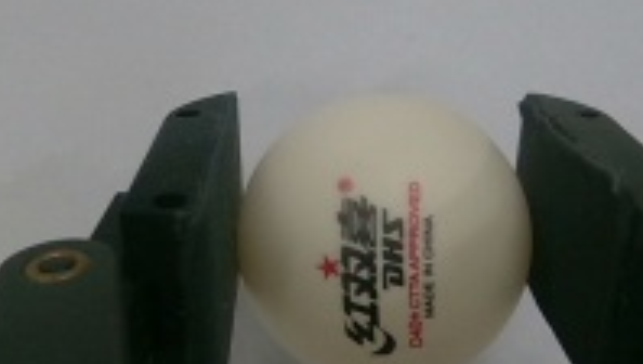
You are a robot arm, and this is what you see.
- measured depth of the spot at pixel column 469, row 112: 14.2 cm
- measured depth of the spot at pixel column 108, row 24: 13.9 cm
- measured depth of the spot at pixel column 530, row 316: 12.5 cm
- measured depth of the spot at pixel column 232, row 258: 9.9 cm
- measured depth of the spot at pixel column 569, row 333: 9.3 cm
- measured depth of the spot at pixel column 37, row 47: 13.5 cm
